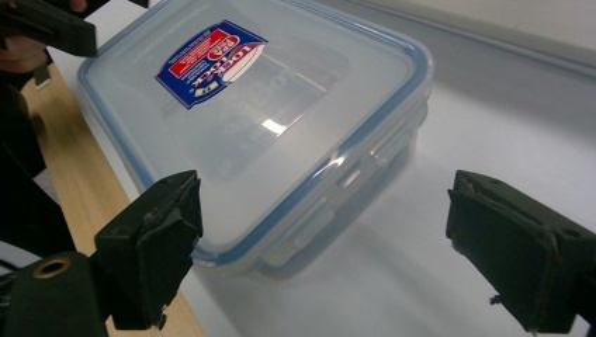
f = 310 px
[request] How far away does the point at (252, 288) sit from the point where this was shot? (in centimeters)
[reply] That's 17 centimeters.
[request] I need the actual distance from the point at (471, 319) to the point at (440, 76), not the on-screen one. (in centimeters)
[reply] Roughly 14 centimeters.
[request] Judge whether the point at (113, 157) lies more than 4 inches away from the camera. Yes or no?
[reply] yes
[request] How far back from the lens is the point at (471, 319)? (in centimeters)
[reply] Its depth is about 13 centimeters.
